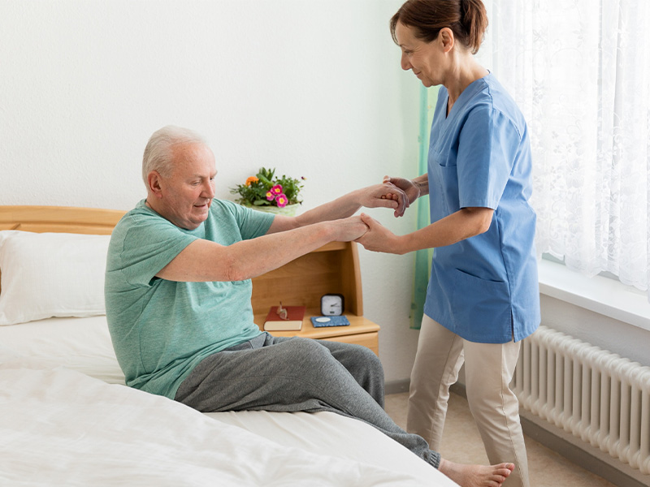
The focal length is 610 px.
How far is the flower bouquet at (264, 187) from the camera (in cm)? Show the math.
Edges: (232, 191), (302, 200)
Real size ~ 30.8 cm
Size in the image = sqrt((302 - 232)**2 + (200 - 191)**2) = 71 px
Depth = focal length * real size / size in the image = 610 * 30.8 / 71 = 264.6 cm
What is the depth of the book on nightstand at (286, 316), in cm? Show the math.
Edges: (265, 318), (303, 318)
Real size ~ 16.8 cm
Size in the image = 303 - 265 = 38 px
Depth = focal length * real size / size in the image = 610 * 16.8 / 38 = 269.7 cm
